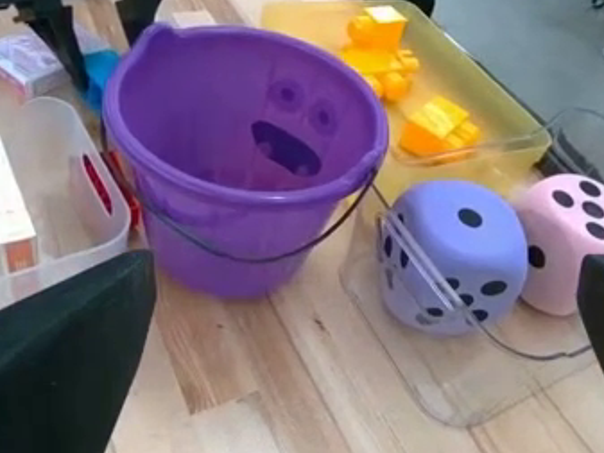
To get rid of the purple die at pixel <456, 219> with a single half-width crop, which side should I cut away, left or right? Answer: Right
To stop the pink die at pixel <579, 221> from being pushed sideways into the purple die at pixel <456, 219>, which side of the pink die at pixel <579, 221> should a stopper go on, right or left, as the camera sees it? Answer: Left
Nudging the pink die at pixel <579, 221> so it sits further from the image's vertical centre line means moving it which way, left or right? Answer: Right
